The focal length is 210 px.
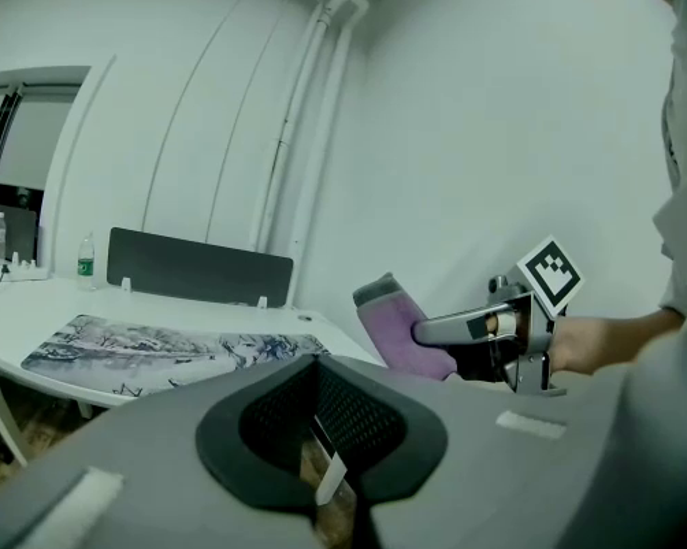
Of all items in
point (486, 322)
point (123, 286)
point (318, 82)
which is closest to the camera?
point (486, 322)

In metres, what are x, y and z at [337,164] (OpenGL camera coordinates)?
(-0.021, 0.581, -1.007)

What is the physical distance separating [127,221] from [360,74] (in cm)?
160.7

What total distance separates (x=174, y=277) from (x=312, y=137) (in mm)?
996

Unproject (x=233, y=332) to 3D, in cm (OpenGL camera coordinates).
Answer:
(-35.8, -19.7, -61.2)

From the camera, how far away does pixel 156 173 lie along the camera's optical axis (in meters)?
0.62

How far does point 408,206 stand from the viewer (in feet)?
2.46

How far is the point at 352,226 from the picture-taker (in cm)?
94.3

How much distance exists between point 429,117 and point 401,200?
1.290 ft

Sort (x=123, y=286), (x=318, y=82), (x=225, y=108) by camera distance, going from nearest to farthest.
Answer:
(x=123, y=286) < (x=225, y=108) < (x=318, y=82)

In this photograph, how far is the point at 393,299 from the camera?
0.791 feet

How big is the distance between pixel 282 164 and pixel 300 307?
730mm

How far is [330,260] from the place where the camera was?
3.421 feet

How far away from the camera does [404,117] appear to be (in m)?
0.81

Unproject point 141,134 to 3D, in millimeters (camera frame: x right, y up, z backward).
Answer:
(-884, 619, -531)

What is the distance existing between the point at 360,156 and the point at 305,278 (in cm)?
69.2

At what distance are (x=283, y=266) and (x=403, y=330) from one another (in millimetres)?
772

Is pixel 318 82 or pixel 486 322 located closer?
pixel 486 322

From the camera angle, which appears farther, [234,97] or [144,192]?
[234,97]

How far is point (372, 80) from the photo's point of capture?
1.01m

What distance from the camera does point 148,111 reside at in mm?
514

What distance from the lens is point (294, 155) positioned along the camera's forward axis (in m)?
0.95
